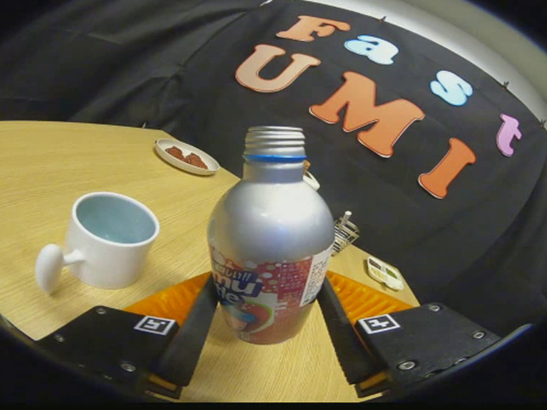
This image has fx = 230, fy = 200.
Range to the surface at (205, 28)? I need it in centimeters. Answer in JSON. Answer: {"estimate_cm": 67.8}
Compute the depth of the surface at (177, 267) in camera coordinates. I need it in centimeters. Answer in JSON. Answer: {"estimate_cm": 27.6}
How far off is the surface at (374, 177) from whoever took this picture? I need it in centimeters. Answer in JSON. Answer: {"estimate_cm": 75.6}
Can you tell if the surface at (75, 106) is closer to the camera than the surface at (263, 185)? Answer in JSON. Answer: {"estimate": false}
